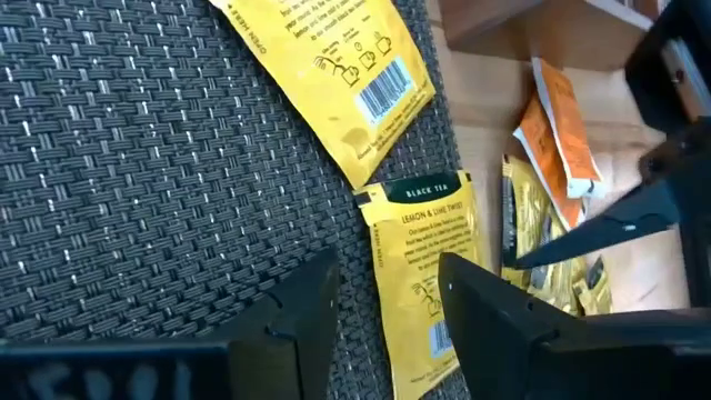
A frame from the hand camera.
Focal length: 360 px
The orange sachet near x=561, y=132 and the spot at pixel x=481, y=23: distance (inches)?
3.3

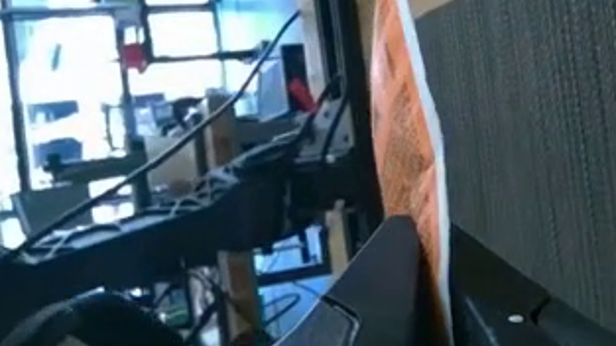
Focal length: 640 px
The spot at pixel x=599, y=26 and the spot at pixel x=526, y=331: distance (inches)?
12.1

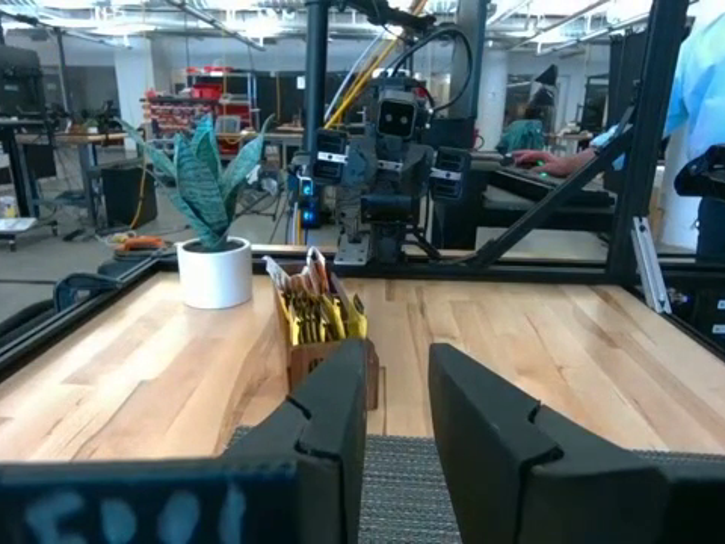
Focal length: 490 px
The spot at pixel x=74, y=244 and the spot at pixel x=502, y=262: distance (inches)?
123.4

